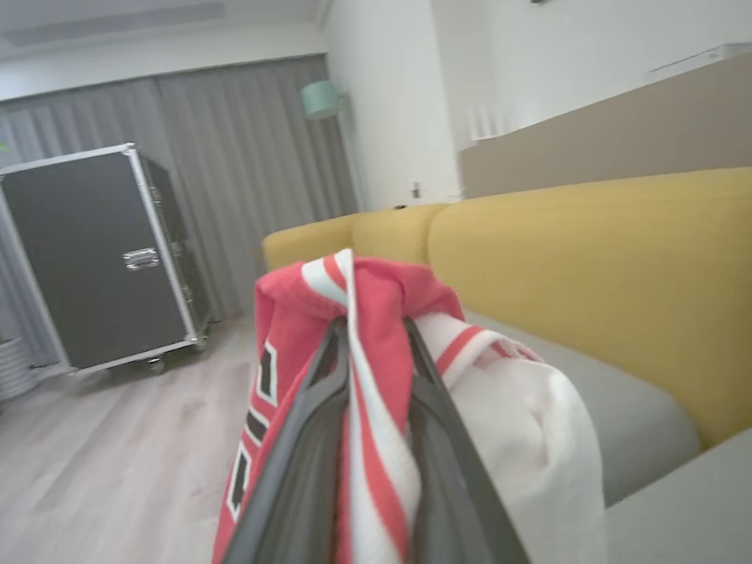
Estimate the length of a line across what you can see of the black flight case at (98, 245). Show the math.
Physical size: about 118.6 cm
Edges: (68, 154), (137, 361)
Size in pixels = sqrt((137 - 68)^2 + (361 - 154)^2) = 218 px
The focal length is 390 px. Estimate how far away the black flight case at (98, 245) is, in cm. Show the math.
Distance from the camera = focal length * physical size / size in pixels = 390 * 118.6 / 218 = 212.2 cm
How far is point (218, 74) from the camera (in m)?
3.18
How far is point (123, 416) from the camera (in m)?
1.85
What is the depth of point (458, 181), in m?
1.82
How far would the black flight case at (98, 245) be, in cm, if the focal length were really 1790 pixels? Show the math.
Distance from the camera = focal length * physical size / size in pixels = 1790 * 118.6 / 218 = 973.8 cm
